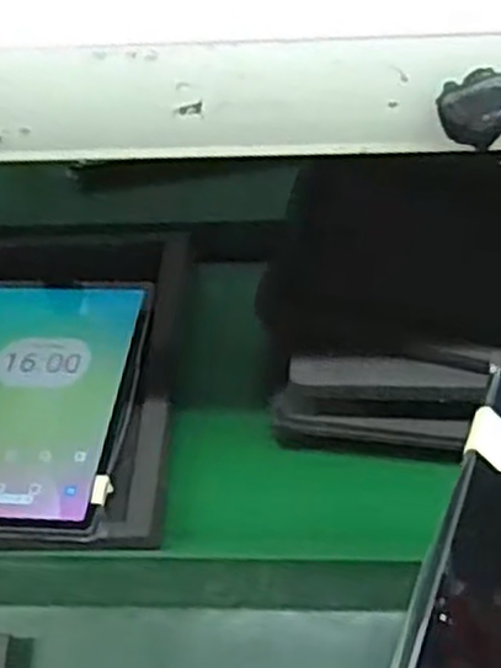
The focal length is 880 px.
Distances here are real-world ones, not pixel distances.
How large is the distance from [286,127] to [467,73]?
0.062 m

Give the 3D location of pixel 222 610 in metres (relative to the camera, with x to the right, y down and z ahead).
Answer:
(-0.021, 0.211, 0.656)

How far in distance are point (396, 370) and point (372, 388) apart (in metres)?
0.025

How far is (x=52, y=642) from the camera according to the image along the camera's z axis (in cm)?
65.1

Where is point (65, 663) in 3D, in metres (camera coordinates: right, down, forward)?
(-0.137, 0.246, 0.648)

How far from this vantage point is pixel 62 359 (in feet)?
2.516

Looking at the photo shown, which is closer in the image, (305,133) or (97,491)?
(305,133)

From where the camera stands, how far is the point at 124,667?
0.651m

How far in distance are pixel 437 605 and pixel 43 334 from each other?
58.6cm

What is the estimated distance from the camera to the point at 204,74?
0.956ft

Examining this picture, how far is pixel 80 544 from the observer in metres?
0.657

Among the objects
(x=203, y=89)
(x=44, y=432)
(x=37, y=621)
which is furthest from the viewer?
(x=44, y=432)

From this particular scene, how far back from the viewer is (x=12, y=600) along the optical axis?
649 millimetres

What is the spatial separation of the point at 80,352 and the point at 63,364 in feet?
0.062

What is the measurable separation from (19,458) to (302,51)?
50.4cm

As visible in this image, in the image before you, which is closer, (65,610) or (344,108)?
(344,108)

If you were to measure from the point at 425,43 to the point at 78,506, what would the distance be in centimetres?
48.2

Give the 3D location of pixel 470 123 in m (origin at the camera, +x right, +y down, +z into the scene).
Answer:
(0.070, -0.066, 0.281)

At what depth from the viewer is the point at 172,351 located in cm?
76.4

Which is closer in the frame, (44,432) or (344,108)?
(344,108)

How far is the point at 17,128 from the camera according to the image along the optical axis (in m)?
0.318

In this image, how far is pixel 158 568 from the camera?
0.664 meters

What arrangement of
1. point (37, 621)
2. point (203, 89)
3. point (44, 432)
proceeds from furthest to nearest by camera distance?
point (44, 432) → point (37, 621) → point (203, 89)
